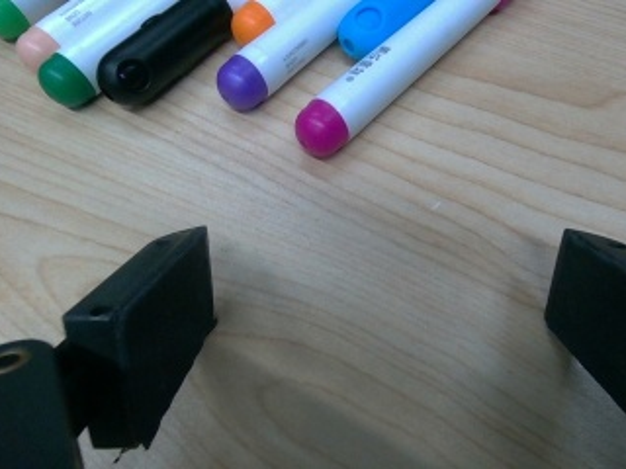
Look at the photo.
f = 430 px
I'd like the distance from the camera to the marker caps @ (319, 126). Looks like 114mm.
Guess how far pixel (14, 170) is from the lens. It's about 128mm away.
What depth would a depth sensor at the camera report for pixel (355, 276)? 107mm, roughly.
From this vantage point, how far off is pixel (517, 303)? Roughly 100mm from the viewpoint.
